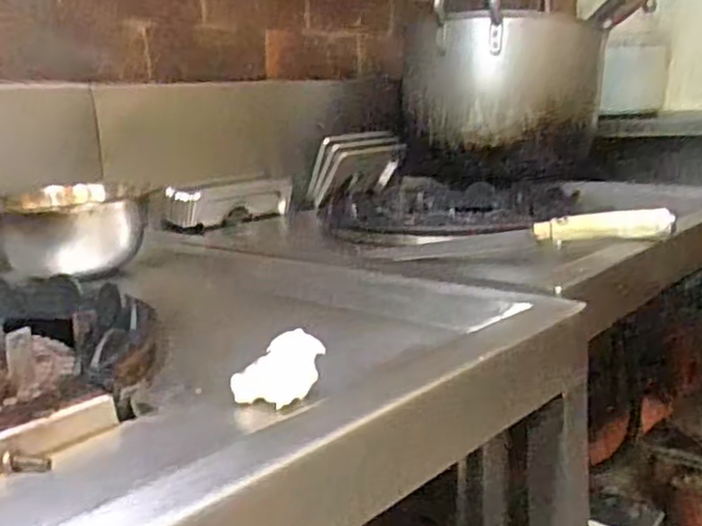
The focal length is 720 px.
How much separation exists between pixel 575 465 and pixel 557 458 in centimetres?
1.5

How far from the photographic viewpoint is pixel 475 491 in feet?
1.548

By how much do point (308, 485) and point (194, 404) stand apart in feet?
0.391

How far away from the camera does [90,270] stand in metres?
0.704

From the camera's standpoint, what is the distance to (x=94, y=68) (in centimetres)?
94.6

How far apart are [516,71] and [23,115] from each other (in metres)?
0.679

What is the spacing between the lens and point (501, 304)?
1.580 ft

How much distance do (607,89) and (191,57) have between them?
1078 mm

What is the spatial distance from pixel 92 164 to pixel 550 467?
2.100 feet

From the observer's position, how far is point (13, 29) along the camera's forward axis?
0.854 m

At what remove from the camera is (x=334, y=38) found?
124.4 cm

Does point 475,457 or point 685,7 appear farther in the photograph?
point 685,7

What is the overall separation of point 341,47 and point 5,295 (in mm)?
818

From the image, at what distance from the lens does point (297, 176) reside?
1202mm

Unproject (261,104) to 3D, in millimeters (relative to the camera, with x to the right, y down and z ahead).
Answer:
(-143, -251, 1144)

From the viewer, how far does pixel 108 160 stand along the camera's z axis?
0.957 meters

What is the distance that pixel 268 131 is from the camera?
3.816ft

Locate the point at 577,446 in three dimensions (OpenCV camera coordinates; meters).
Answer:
(0.150, 0.121, 0.474)

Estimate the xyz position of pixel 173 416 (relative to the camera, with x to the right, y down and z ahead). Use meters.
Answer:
(-0.093, 0.080, 0.380)

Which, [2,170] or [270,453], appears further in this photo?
[2,170]

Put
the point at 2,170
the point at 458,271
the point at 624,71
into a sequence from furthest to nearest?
1. the point at 624,71
2. the point at 2,170
3. the point at 458,271

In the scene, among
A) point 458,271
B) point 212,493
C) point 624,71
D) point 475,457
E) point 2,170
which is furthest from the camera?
point 624,71

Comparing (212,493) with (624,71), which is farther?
(624,71)
